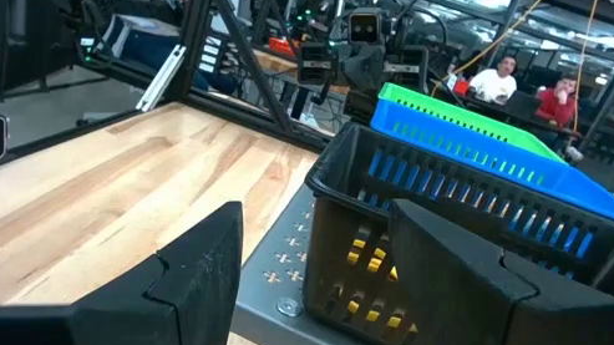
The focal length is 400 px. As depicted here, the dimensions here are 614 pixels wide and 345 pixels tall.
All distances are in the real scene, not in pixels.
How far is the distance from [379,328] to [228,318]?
3.06 inches

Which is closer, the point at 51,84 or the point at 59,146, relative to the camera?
the point at 59,146

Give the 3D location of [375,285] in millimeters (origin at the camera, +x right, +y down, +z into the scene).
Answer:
(24, 39, 144)

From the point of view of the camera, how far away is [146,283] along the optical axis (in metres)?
0.064

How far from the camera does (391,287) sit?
14.3cm

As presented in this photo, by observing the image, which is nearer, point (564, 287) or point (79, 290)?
point (564, 287)

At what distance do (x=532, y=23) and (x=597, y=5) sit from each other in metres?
0.563

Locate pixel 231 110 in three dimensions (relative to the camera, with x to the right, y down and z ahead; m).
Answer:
(-0.149, -0.122, 0.780)

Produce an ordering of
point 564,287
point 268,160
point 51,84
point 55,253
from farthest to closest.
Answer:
point 51,84
point 268,160
point 55,253
point 564,287

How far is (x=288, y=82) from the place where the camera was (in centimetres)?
178.5

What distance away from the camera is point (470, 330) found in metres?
0.075

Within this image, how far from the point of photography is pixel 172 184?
1.577 ft

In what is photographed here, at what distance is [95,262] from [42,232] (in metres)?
0.056

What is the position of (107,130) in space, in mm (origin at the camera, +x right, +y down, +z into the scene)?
(-281, -60, 554)

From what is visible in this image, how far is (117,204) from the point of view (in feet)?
1.338

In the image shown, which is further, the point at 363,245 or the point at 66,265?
the point at 66,265

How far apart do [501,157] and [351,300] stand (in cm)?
21.7

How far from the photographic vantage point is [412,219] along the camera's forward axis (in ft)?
0.320

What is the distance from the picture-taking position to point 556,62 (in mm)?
4201

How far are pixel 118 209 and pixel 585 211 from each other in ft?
1.257

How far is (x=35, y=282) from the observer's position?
293 mm

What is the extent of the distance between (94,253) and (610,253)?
358 mm

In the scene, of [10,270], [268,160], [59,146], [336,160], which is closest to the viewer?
[336,160]
